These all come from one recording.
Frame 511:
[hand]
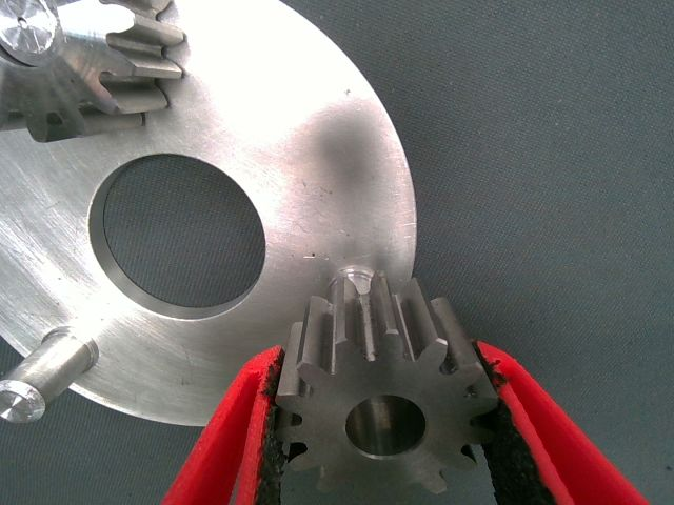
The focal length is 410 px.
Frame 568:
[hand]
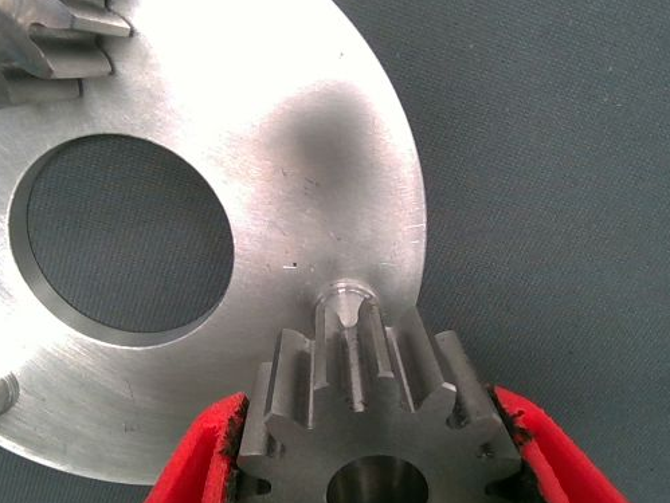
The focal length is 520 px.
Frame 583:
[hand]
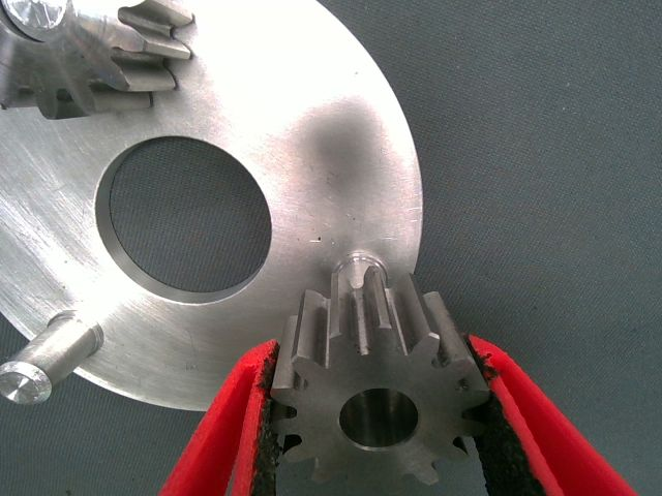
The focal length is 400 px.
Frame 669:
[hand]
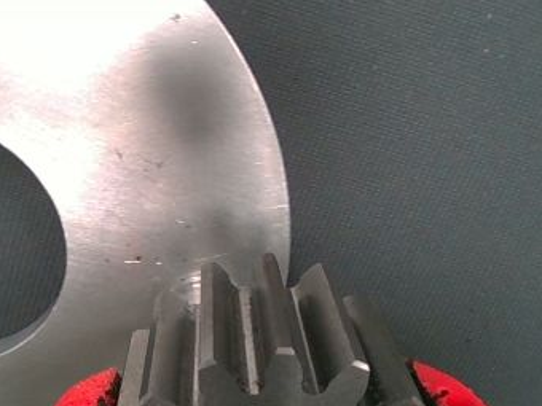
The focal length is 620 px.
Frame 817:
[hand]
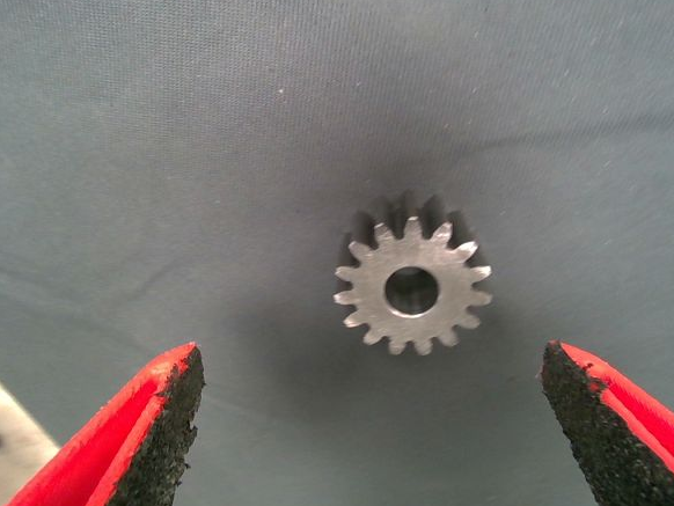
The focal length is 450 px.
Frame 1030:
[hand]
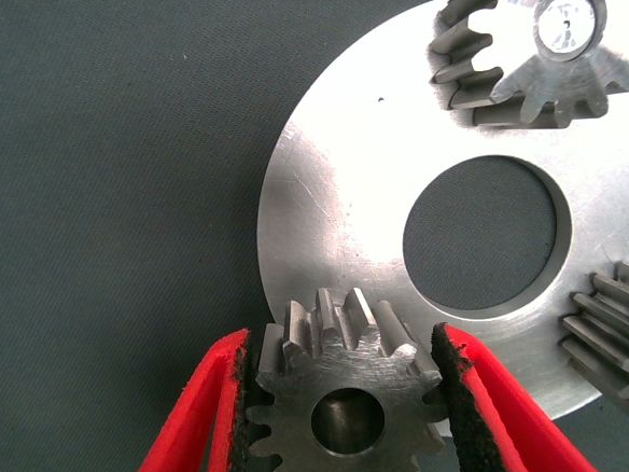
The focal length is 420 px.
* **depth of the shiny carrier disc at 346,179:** 5 in
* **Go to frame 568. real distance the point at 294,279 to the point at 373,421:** 2 in
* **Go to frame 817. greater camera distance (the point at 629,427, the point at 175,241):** The point at 175,241
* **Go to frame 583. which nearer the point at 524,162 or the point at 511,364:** The point at 511,364
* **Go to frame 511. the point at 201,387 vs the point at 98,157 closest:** The point at 98,157
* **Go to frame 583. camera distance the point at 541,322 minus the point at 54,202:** 1 in
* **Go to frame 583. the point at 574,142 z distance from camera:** 4 in
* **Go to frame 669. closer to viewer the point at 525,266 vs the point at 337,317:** The point at 337,317
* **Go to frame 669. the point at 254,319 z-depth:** 3 in
